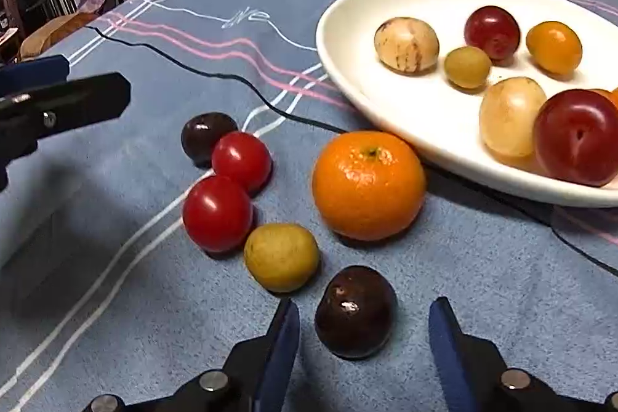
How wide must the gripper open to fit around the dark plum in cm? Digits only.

2.5

